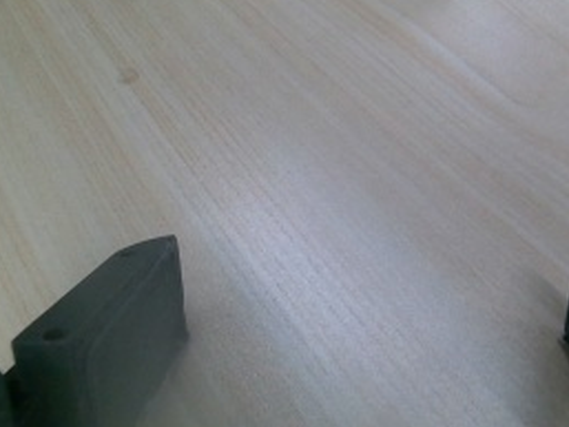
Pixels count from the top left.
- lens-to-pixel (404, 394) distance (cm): 9
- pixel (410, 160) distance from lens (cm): 12
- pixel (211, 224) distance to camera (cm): 12
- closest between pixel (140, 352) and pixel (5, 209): pixel (140, 352)
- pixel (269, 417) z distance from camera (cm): 9
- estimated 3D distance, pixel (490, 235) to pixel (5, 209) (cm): 12
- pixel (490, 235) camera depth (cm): 11
